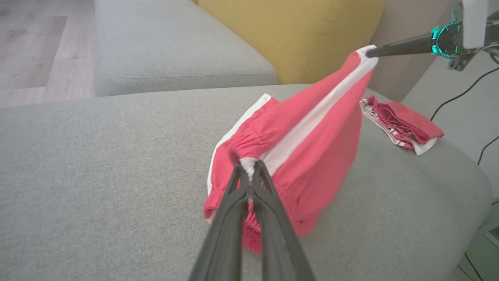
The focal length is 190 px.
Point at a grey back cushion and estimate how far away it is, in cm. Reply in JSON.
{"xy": [176, 51], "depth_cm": 54.8}
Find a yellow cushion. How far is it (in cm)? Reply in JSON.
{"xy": [296, 34], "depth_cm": 63.9}
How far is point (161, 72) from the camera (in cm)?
48.9
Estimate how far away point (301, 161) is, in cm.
12.6
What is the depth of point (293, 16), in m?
0.632
